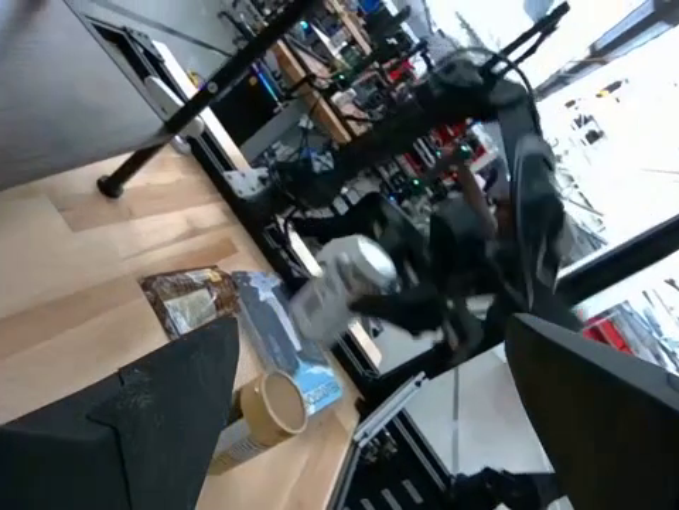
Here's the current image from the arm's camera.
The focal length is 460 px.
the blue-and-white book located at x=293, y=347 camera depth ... 66 centimetres
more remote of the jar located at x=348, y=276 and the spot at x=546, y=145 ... the spot at x=546, y=145
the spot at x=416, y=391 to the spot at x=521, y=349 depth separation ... 63 centimetres
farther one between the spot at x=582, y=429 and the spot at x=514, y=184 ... the spot at x=514, y=184
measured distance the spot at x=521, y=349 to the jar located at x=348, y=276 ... 32 centimetres
